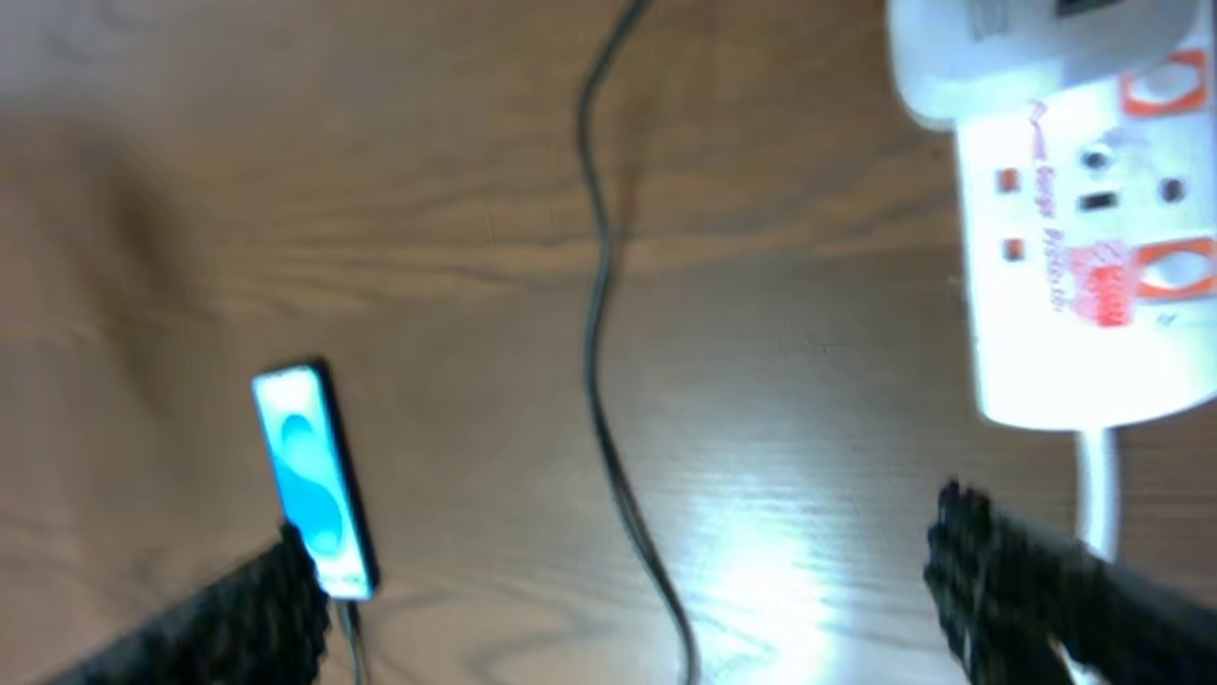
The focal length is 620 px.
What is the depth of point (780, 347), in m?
0.262
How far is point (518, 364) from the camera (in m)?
0.328
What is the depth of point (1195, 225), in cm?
17.8
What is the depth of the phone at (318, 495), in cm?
41.9
